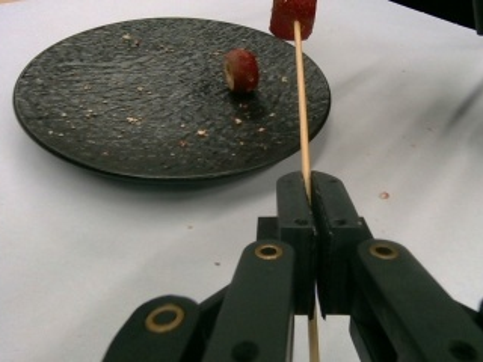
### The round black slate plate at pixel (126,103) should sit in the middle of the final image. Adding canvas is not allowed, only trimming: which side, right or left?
right

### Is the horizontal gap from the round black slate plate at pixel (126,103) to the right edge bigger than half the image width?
yes

